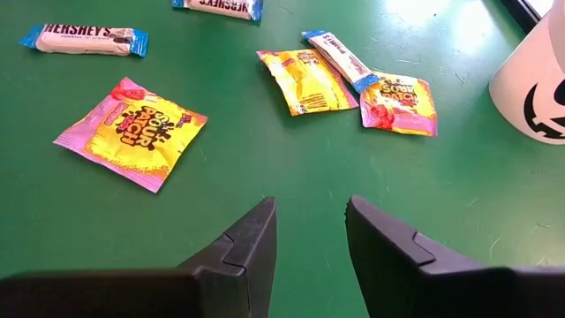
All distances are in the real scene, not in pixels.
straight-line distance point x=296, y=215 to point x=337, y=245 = 38 millimetres
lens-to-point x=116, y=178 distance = 206 millimetres
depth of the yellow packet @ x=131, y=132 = 215 millimetres
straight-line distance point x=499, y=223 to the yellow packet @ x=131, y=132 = 317 millimetres
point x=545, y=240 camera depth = 251 millimetres
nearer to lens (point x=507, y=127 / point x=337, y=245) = Point x=337, y=245
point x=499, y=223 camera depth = 251 millimetres
